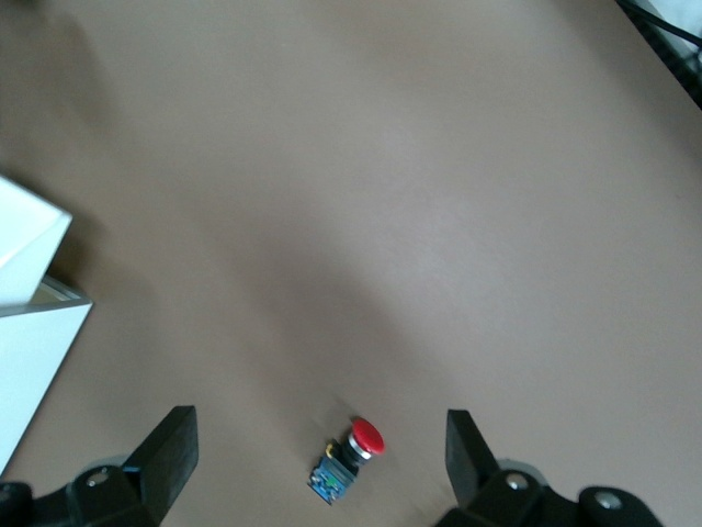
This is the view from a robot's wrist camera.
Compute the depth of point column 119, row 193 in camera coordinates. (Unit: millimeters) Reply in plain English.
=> The picture puts point column 119, row 193 at a depth of 444 mm.
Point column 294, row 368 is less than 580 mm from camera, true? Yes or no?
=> yes
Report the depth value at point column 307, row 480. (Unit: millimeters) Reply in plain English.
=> Relative to the camera, point column 307, row 480 sits at a depth of 437 mm.
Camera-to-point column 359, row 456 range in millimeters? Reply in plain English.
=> The range from the camera to point column 359, row 456 is 405 mm.
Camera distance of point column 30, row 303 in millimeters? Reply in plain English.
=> By my estimate, point column 30, row 303 is 403 mm from the camera.
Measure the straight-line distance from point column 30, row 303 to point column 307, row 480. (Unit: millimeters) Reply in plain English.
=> Point column 30, row 303 and point column 307, row 480 are 324 mm apart.
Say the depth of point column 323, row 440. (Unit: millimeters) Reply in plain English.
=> In this image, the depth of point column 323, row 440 is roughly 435 mm.
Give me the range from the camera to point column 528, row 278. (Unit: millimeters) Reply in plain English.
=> Point column 528, row 278 has a depth from the camera of 415 mm.
